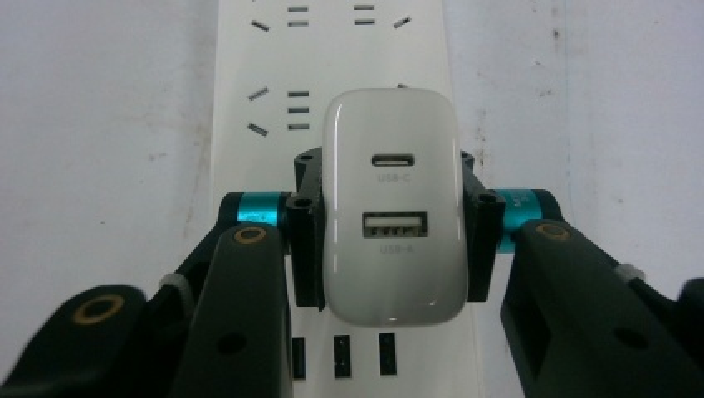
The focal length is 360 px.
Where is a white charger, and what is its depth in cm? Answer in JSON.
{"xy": [394, 252], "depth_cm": 8.5}
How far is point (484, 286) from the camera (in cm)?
8.9
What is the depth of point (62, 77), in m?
0.16
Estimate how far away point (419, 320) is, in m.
0.08
